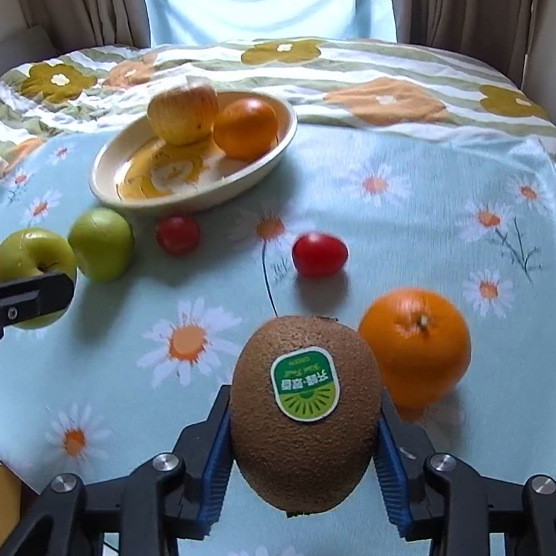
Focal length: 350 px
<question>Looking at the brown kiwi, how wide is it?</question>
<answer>4.4 centimeters</answer>
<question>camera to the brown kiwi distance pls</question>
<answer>9.1 centimeters</answer>
